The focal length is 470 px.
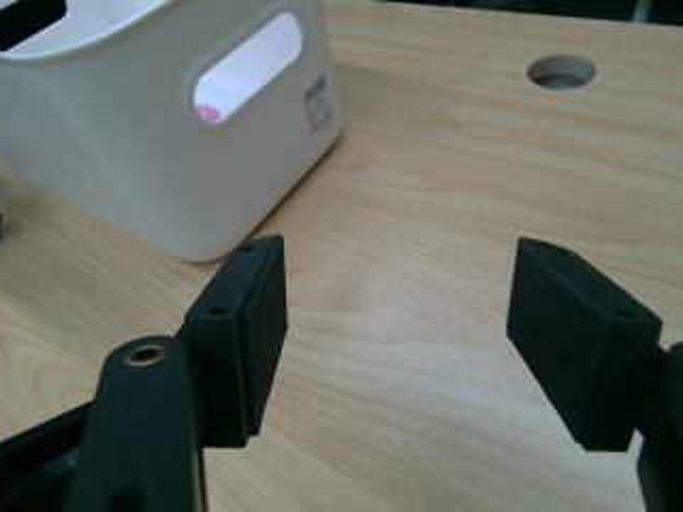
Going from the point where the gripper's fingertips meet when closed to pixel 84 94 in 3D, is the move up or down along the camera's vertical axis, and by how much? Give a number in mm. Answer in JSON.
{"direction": "up", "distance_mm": 73}

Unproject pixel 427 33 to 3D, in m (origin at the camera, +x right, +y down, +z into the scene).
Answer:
(0.082, -0.210, 0.432)

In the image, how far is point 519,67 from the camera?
14.49 inches

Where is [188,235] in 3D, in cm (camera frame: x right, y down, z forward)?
(-8.8, -1.2, 27.1)

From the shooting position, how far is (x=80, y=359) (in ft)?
0.913

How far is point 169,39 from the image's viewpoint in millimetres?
204

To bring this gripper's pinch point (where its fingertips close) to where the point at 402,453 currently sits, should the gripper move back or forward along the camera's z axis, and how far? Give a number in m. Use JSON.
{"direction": "forward", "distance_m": 0.093}

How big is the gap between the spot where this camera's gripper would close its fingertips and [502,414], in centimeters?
12.8

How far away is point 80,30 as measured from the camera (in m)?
0.404

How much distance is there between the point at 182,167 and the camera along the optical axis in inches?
9.43

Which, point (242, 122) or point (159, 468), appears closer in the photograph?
point (159, 468)

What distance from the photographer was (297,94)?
28.3 centimetres

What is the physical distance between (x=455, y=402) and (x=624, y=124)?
0.743ft

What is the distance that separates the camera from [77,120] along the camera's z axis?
207mm

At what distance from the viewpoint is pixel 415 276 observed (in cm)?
26.3

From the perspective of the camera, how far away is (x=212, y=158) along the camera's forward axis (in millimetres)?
250

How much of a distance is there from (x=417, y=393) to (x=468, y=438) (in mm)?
31

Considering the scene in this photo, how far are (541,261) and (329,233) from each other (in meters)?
0.213

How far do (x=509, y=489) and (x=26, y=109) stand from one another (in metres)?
0.278

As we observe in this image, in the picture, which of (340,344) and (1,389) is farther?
(1,389)

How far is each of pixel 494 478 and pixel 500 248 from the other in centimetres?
12.4

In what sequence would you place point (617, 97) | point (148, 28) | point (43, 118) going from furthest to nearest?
point (617, 97) > point (43, 118) > point (148, 28)

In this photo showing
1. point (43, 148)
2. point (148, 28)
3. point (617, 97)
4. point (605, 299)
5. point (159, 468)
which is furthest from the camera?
point (617, 97)

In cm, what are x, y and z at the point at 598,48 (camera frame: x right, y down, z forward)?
(20.7, -16.7, 36.2)

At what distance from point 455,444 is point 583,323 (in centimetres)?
14.6

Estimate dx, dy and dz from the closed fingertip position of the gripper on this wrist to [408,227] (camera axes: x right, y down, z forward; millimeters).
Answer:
(29, -24, 175)

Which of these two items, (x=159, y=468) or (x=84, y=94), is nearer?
(x=159, y=468)
